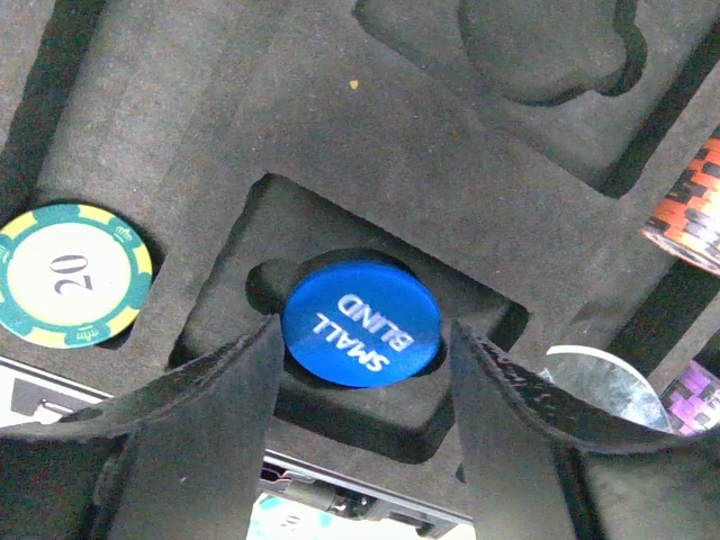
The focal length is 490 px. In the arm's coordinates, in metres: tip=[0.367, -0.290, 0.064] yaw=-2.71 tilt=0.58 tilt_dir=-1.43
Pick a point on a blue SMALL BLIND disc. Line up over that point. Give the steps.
Blue SMALL BLIND disc: pixel (360, 322)
Spot straight below the gripper: (364, 329)
Gap right in the picture ≈ -0.002 m
Gap up in the picture ≈ 0.005 m
Picture right, in the arm's axes = (cos(yaw), sin(yaw)) = (cos(-2.71), sin(-2.71)) = (-0.908, -0.418)
Picture up, in the arm's axes = (-sin(yaw), cos(yaw)) = (0.418, -0.908)
Move = gap right × picture right + gap up × picture up = -0.002 × (-0.908, -0.418) + 0.005 × (0.418, -0.908) = (0.004, -0.004) m
New position = tip + move = (0.367, -0.290) + (0.004, -0.004) = (0.371, -0.294) m
Length of the move = √(0.004² + (-0.004)²) = 0.006 m
Lined up already (within 0.02 m)? 0.006 < 0.02, so yes
